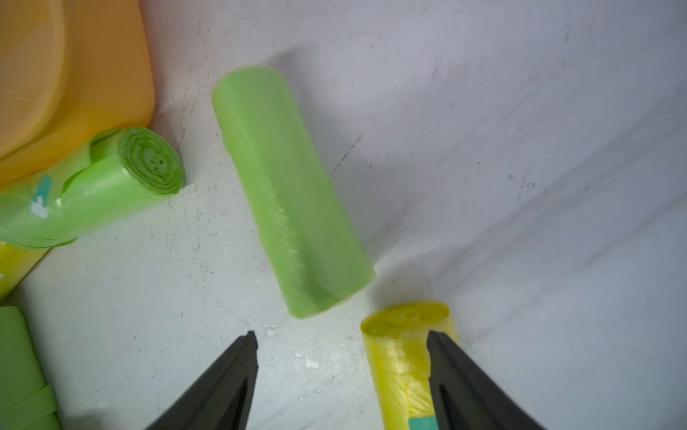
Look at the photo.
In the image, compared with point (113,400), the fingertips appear higher.
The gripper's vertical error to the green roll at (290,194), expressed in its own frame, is 3.7 cm up.
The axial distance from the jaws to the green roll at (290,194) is 5.9 cm.
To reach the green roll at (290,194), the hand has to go left.
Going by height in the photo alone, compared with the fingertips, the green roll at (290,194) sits higher.
